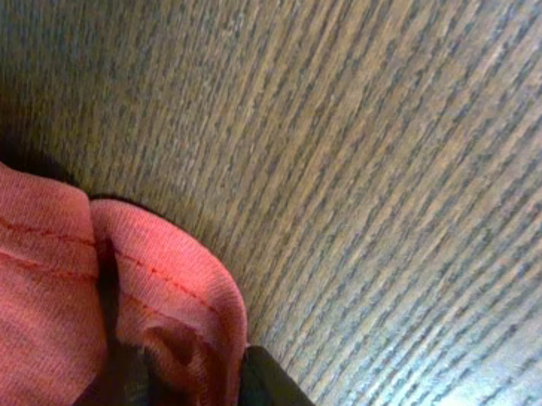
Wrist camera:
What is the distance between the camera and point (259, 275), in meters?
About 0.094 meters.
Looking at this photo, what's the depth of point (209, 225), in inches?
Depth: 3.6 inches.
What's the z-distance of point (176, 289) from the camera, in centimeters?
Approximately 9.2 centimeters.
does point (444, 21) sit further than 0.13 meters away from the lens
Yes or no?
No
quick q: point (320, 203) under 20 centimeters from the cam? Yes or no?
Yes
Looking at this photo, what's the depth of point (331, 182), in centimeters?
About 8.3 centimeters from the camera.
